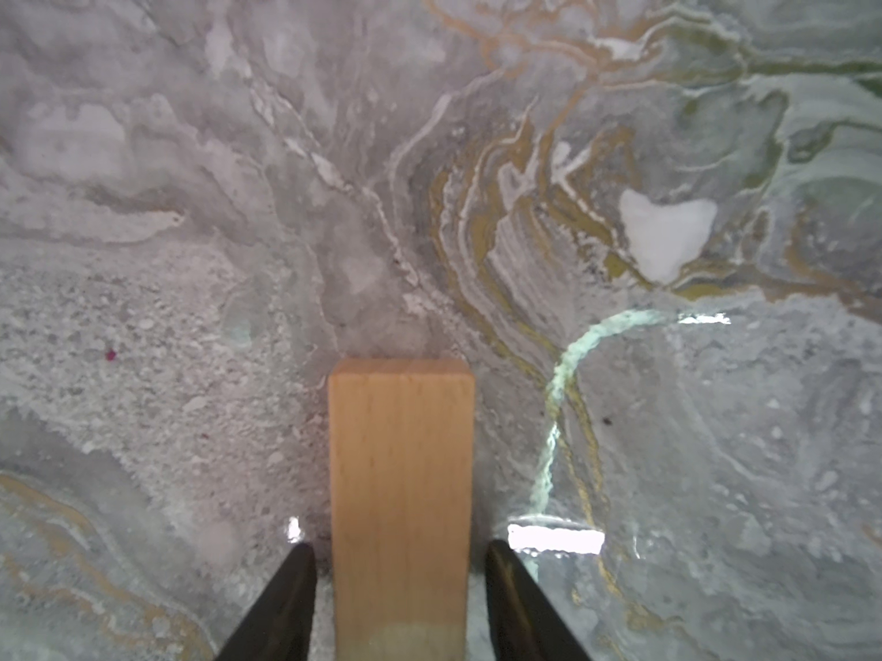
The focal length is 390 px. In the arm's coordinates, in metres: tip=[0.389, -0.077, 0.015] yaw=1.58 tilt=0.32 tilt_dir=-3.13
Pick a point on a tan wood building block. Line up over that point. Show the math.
Tan wood building block: at (399, 479)
Spot straight below the gripper: (402, 559)
Gap right in the image ≈ -0.001 m
Gap up in the image ≈ 0.026 m
Image right, in the arm's axes = (cos(yaw), sin(yaw)) = (cos(1.58), sin(1.58)) = (-0.009, 1.000)
Image up, in the arm's axes = (-sin(yaw), cos(yaw)) = (-1.000, -0.009)
Move = gap right * image right + gap up * image up = -0.001 * (-0.009, 1.000) + 0.026 * (-1.000, -0.009) = (-0.026, -0.001) m
Goal = tip + move = (0.389, -0.077) + (-0.026, -0.001) = (0.363, -0.078) m
Distance to move = sqrt((-0.026)^2 + (-0.001)^2) = 0.026 m
Already lined up (within 0.02 m)? 0.026 >= 0.02, so no
